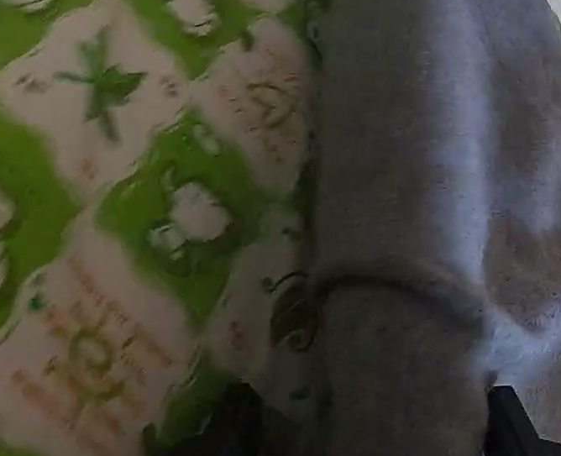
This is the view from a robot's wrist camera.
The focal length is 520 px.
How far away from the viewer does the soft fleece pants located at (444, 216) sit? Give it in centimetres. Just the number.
10.4
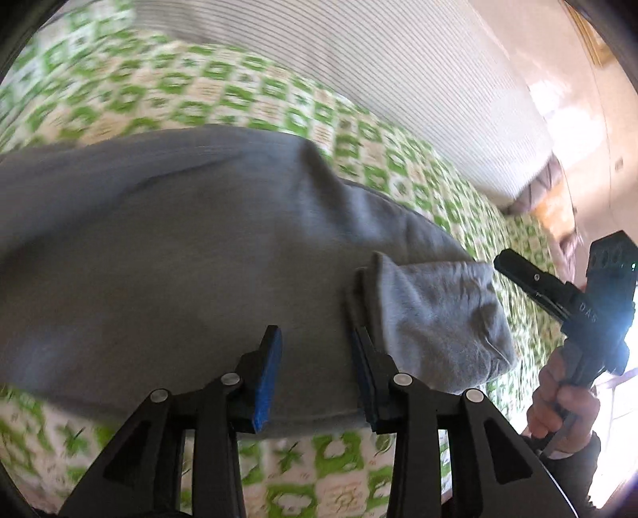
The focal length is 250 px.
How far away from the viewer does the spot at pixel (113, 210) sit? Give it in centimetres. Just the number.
11.1
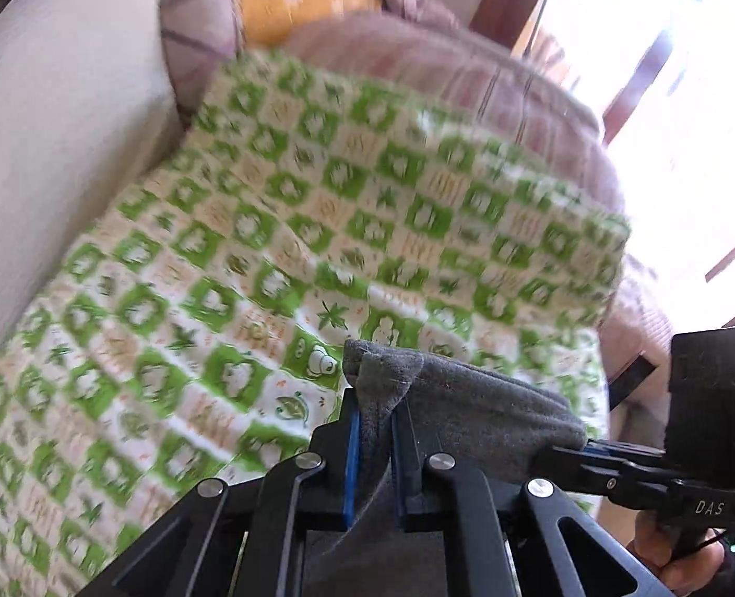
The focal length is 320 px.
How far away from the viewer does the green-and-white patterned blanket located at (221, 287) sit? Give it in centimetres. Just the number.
22.4
